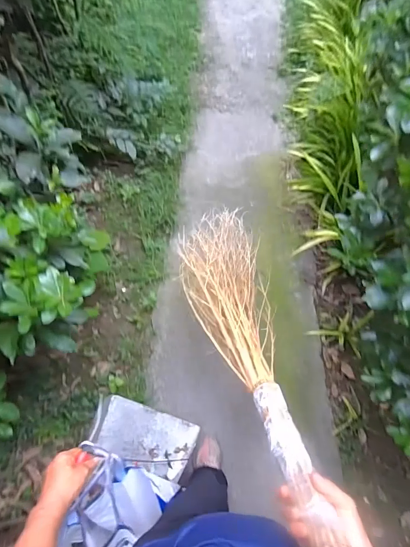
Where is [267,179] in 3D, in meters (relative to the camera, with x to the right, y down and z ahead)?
(0.337, -0.495, 1.820)

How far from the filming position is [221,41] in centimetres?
246.9

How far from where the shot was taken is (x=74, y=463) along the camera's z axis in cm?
57.0

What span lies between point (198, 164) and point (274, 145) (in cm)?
48.9

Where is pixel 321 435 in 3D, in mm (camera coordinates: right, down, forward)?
(449, 626, 1212)

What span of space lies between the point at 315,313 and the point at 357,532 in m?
1.115

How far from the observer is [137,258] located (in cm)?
167.8

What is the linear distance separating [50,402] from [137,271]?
0.694 meters

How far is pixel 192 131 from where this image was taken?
2118 millimetres

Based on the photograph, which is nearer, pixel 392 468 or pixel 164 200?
pixel 392 468

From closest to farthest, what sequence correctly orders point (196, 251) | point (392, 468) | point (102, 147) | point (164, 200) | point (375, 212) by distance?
point (375, 212)
point (196, 251)
point (392, 468)
point (164, 200)
point (102, 147)

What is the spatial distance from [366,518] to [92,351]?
50.61 inches

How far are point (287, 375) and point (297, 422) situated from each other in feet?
0.629

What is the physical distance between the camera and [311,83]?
1828mm

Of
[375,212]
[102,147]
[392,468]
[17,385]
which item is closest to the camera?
[375,212]

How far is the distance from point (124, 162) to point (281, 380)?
143.9cm

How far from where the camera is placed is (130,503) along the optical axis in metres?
0.796

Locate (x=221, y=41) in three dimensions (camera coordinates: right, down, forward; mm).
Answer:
(120, -1603, 2469)

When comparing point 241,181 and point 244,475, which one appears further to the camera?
point 241,181

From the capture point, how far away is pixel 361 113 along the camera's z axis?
973 mm

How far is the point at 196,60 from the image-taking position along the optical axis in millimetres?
2403

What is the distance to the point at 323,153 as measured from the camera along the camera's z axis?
5.071ft

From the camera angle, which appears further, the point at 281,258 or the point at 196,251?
the point at 281,258
